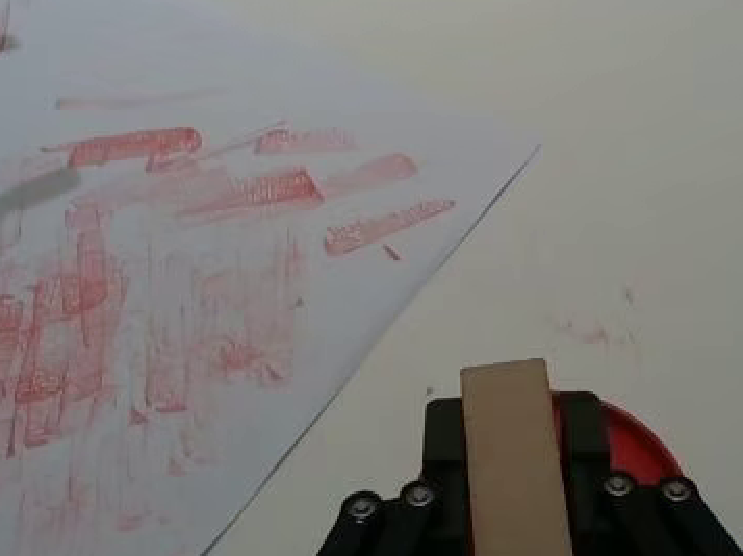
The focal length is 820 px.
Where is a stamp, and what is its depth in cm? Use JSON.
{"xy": [519, 494], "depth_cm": 14.3}
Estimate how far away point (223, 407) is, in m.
0.212
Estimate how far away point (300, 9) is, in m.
0.330
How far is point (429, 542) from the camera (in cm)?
13.8
